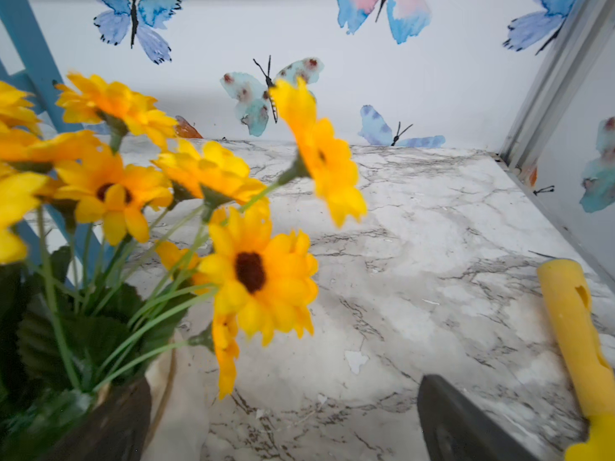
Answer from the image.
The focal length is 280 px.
**Give me the range from the camera to the spot at pixel (x=33, y=23). (in centimetres) Just the number.**
14.1

**Give me the range from the camera to the spot at pixel (x=354, y=409). (in centimetres) Just the number.**
17.4

**Give me the range from the camera to the spot at pixel (x=103, y=428). (in centimetres) Just the number.**
7.0

**Give me the range from the camera to the spot at pixel (x=475, y=313). (in centimetres) Just the number.**
23.1

**Give me the range from the camera to the spot at pixel (x=440, y=95). (in centimetres) Just the number.**
42.9

**Give me the range from the camera to the spot at pixel (x=515, y=76). (in centimetres) Just the number.**
41.4

**I'm wondering how far the spot at pixel (x=328, y=359) is from the spot at pixel (x=354, y=409). (in centimetres) Just the number.**
3.1

